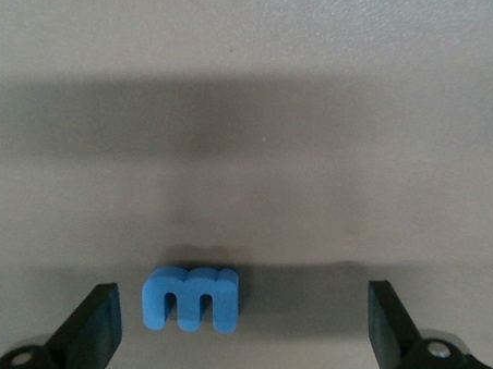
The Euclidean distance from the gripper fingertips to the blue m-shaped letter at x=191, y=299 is 21 mm.
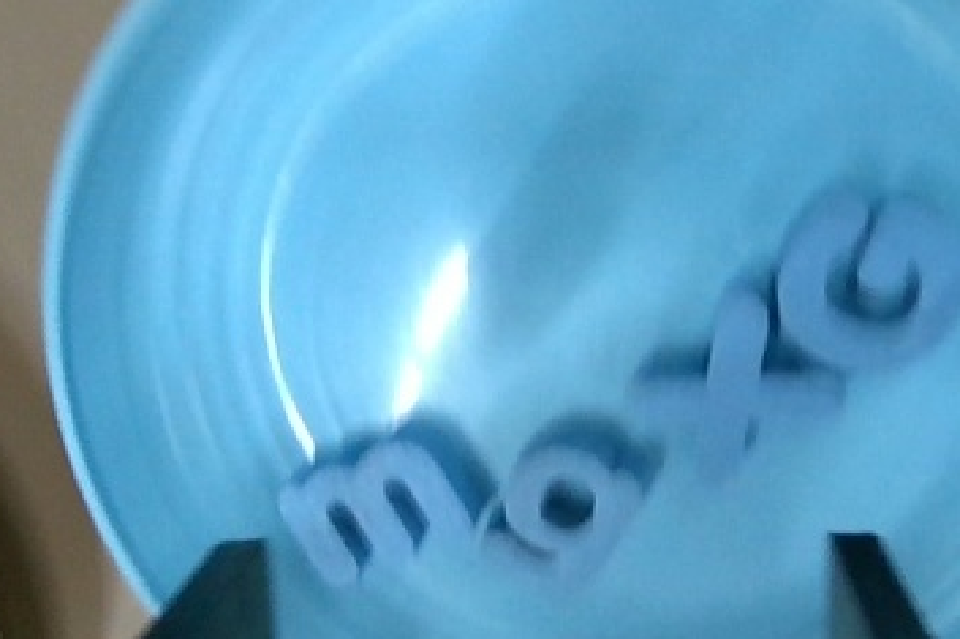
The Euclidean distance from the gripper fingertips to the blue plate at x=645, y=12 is 90 mm.
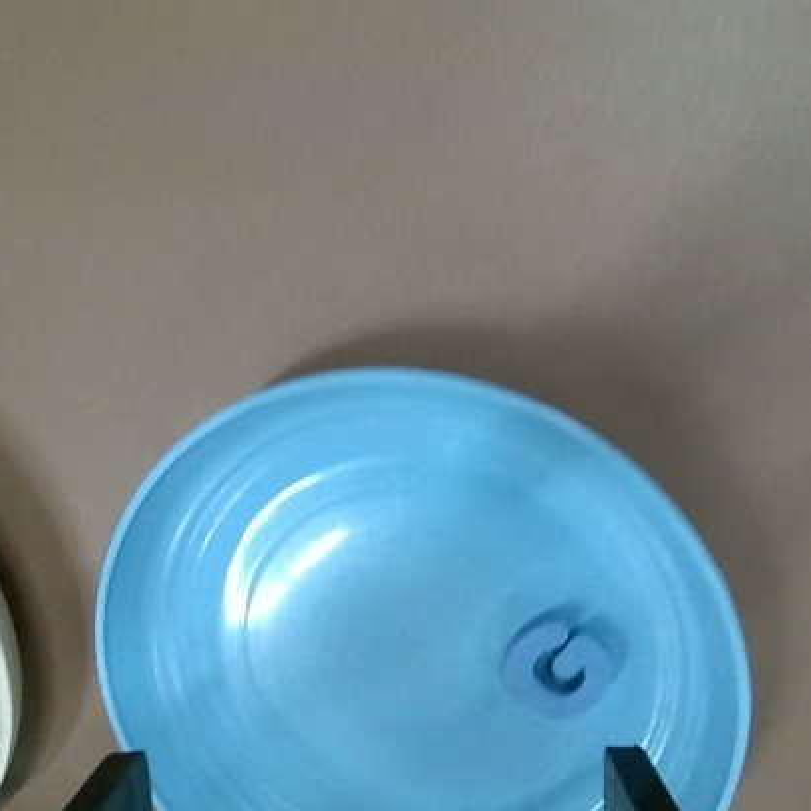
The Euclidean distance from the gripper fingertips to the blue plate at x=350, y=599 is 91 mm.
